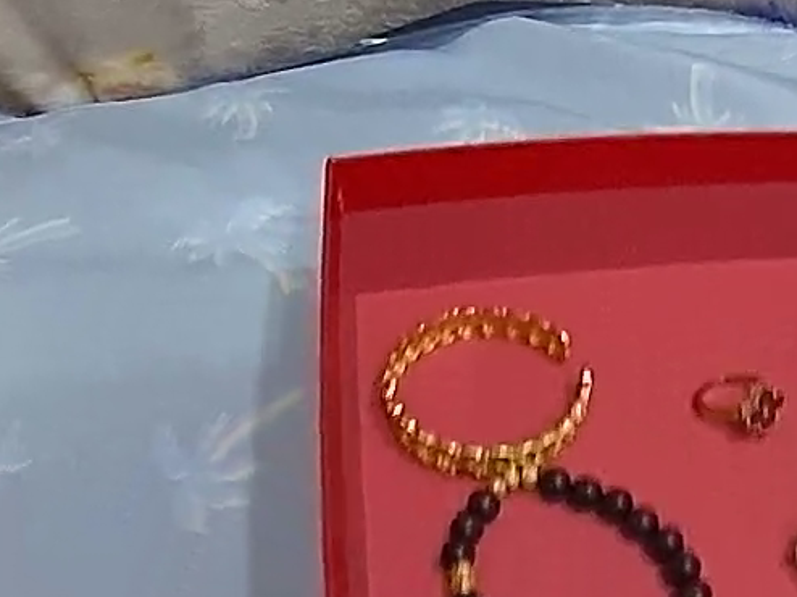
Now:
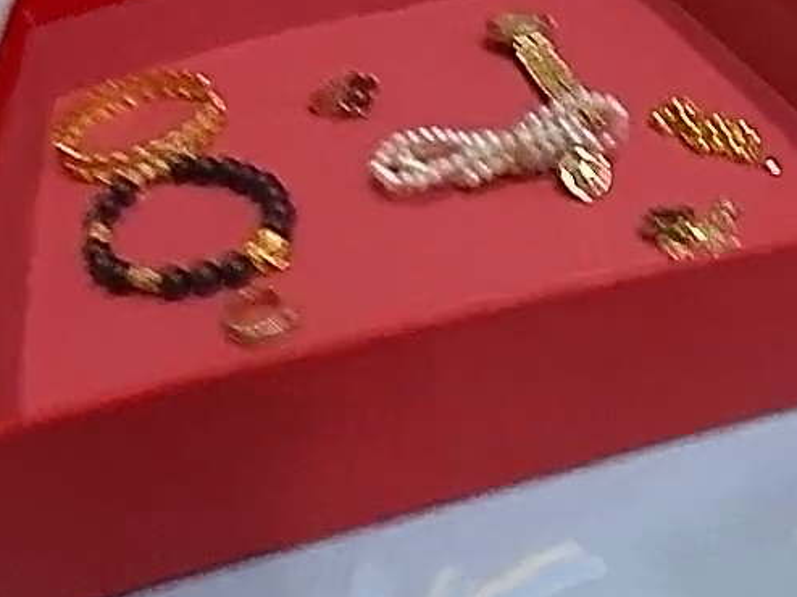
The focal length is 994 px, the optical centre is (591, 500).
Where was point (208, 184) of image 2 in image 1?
[588, 514]
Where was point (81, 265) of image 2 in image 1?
out of view
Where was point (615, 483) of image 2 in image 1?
out of view
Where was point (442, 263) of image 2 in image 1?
out of view
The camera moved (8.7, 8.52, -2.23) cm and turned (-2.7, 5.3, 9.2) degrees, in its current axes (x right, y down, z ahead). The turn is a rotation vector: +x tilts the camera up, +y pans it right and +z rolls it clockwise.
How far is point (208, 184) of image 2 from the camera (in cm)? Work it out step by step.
In image 1: (588, 514)
Lens distortion: too large to triangulate
Depth ≈ 26.0 cm
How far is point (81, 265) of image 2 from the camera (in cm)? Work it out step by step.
In image 1: out of view, so can't triangulate
Depth ≈ 23.7 cm
